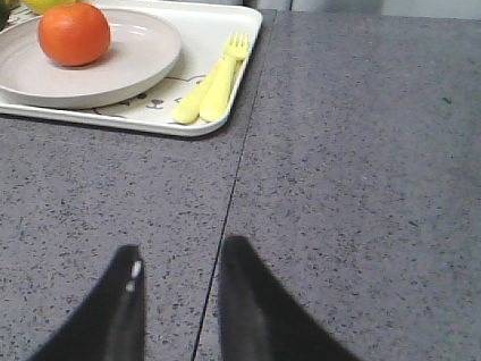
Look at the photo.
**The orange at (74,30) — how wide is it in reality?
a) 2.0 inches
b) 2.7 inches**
b

